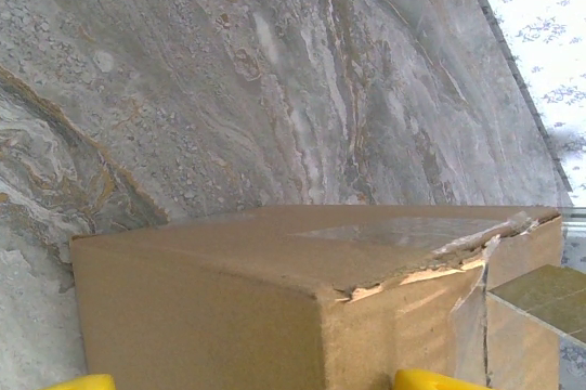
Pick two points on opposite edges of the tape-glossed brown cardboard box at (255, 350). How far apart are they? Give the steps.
Physical size: about 19.3 cm
Edge pixels: (86, 350), (557, 350)
Apparent size = 557 - 86 = 471 px
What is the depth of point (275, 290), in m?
0.091
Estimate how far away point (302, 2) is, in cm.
29.7
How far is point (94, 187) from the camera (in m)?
0.214
